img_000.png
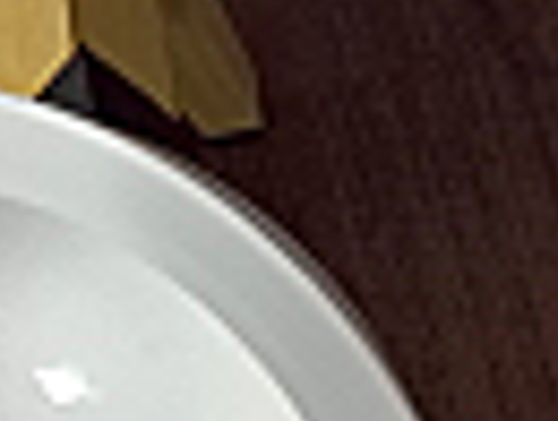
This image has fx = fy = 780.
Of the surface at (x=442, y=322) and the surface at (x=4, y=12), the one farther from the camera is the surface at (x=442, y=322).
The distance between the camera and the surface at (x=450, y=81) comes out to 39.6 inches.
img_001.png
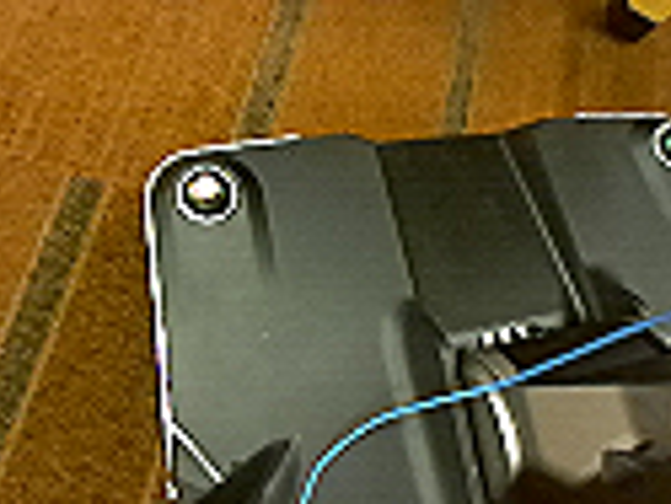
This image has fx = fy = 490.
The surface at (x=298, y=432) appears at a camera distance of 16.0 inches.
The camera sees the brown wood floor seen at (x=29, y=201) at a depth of 27.7 inches.
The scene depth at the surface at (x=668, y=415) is 9.4 inches.
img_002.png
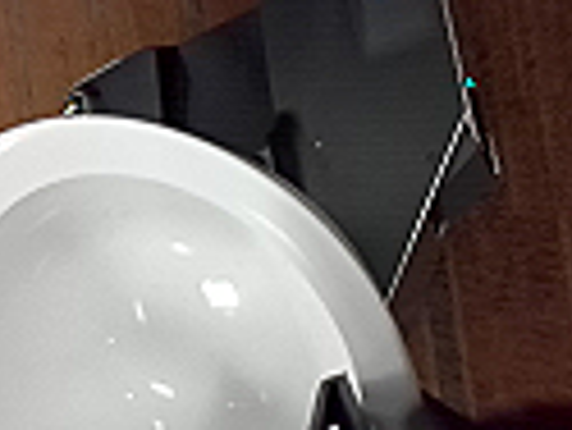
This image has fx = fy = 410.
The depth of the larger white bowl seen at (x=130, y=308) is 6.8 inches.
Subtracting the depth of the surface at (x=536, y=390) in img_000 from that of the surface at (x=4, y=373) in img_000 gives -30.9 inches.
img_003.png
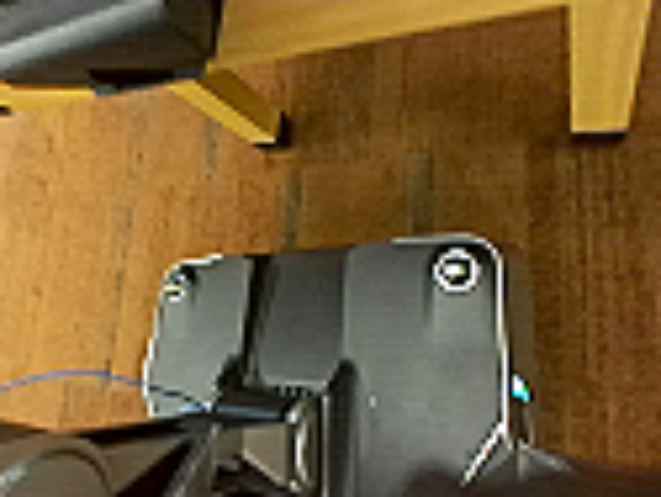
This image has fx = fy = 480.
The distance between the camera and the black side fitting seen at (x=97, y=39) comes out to 12.8 inches.
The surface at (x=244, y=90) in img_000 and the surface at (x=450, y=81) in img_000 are 10.9 inches apart.
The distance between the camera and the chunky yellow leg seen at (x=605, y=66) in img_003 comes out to 25.1 inches.
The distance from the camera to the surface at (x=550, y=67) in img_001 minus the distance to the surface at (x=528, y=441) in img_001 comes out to 22.7 inches.
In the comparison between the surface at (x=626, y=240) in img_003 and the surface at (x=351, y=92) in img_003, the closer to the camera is the surface at (x=626, y=240) in img_003.
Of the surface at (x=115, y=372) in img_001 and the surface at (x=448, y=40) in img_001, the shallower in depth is the surface at (x=115, y=372) in img_001.
